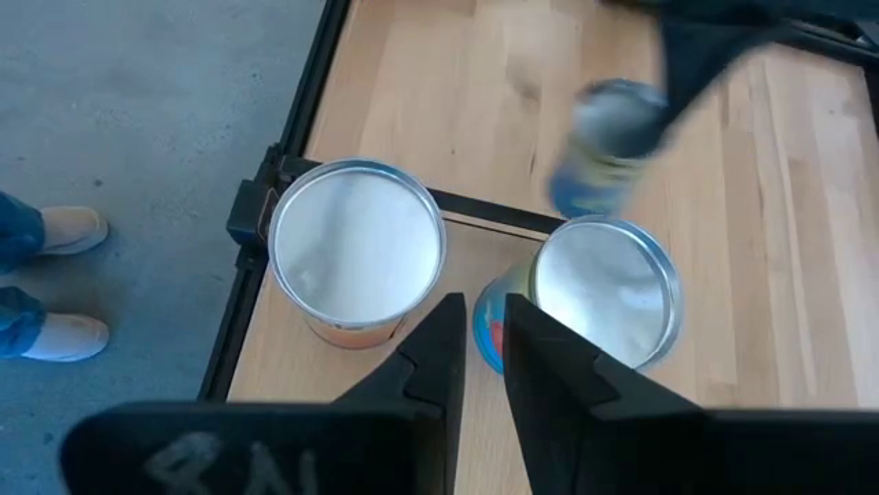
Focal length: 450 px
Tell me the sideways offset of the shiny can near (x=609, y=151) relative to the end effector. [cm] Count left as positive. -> -10.5
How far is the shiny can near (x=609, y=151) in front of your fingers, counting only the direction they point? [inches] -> 8.4
